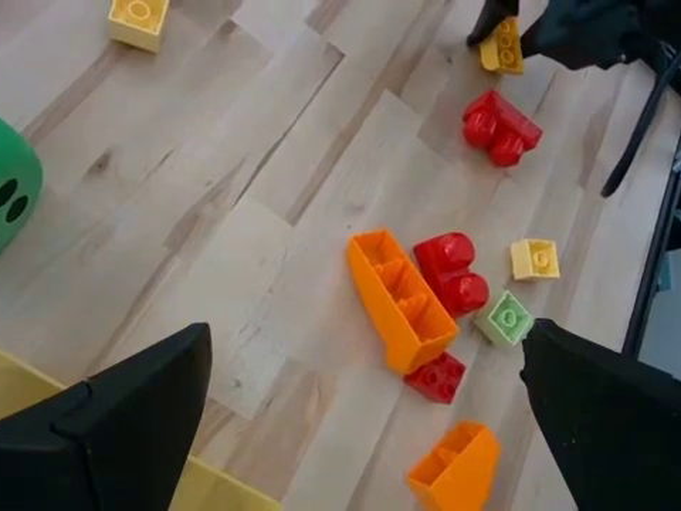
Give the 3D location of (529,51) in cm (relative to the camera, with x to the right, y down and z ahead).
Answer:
(17.0, -18.4, 42.0)

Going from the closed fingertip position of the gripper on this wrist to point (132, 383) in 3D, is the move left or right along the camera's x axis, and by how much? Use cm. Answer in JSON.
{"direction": "left", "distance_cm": 3.9}

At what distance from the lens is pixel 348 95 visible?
1.235 ft

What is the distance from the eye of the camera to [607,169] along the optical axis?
1.583 feet

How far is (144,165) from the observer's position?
30.0cm

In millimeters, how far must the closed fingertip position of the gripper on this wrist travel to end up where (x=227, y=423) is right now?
210

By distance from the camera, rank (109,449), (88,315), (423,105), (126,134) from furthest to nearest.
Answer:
(423,105) > (126,134) > (88,315) > (109,449)

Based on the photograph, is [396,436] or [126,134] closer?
[126,134]

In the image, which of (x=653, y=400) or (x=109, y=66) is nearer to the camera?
(x=653, y=400)

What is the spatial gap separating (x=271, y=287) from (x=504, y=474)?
0.755 ft

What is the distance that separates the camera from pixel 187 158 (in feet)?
1.02

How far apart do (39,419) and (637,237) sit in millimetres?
540

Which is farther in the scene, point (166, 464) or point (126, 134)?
point (126, 134)

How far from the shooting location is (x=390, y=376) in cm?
33.6

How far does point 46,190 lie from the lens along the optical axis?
273mm

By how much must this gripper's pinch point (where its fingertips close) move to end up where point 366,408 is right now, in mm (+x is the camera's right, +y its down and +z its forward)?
(12, 87, 213)

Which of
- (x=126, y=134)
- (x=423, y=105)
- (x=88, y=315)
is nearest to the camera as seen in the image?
(x=88, y=315)

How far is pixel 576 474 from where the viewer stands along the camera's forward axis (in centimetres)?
8.7

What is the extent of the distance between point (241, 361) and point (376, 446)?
11.2 centimetres

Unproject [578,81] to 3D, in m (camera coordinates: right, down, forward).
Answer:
(0.252, -0.184, 0.495)

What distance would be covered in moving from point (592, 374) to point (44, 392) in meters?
0.28

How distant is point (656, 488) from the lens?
2.74 inches

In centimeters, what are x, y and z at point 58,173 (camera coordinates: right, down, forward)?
(-17.6, -5.1, 27.8)

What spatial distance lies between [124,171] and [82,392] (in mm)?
259

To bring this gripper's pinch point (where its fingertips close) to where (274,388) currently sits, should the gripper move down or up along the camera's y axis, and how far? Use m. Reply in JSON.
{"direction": "down", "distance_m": 0.068}

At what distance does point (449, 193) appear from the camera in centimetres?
39.4

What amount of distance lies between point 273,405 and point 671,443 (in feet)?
0.85
